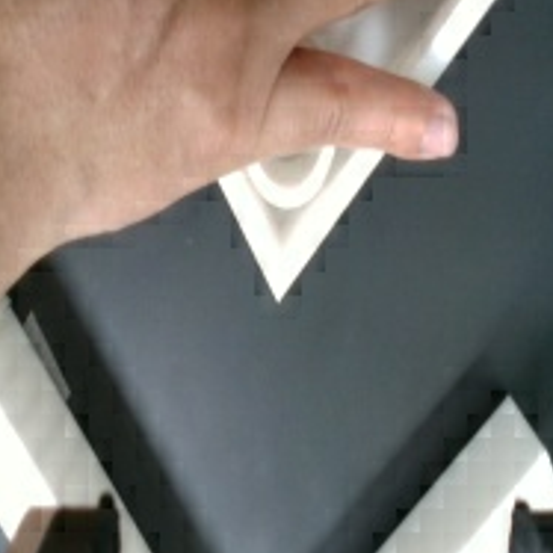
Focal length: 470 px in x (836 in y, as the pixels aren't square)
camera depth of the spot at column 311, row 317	19 cm.
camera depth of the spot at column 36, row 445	18 cm.
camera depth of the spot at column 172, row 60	11 cm.
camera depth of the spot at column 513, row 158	19 cm.
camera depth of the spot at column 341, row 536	21 cm.
